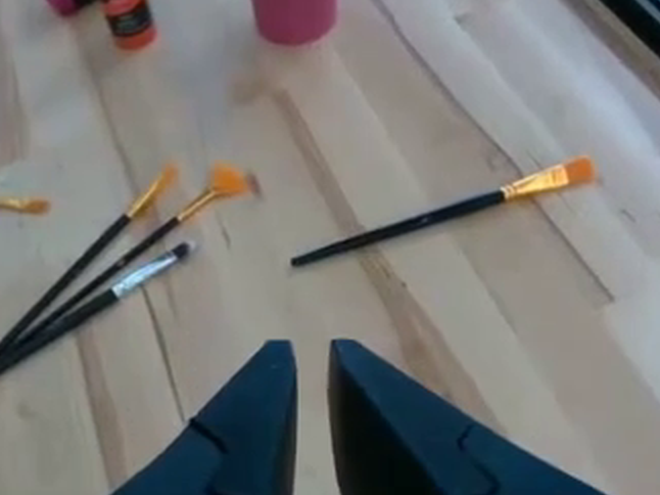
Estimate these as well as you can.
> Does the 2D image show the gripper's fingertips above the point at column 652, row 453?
Yes
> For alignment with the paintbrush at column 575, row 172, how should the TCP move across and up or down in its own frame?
Right: 172 mm / down: 32 mm
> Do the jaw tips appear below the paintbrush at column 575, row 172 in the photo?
Yes
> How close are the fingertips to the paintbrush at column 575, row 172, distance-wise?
Around 334 mm
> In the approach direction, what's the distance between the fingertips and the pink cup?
Around 382 mm
